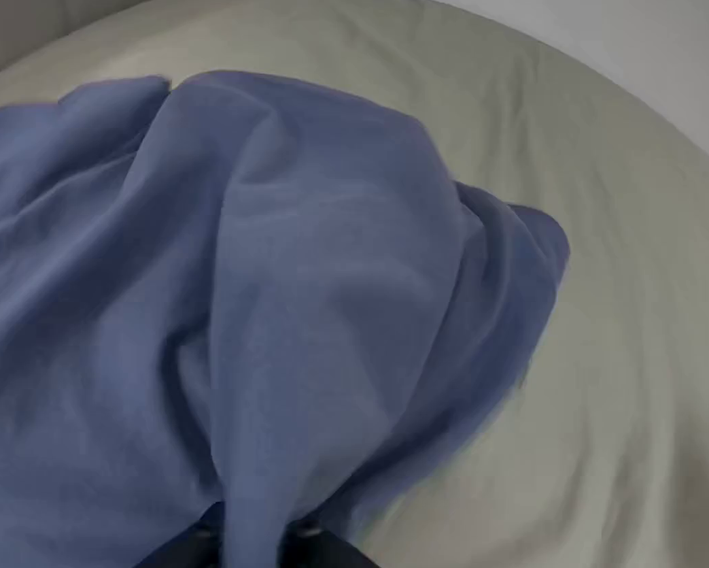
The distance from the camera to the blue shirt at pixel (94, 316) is five inches.
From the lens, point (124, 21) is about fifteen inches away.
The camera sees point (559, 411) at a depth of five inches.
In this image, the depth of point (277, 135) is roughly six inches.
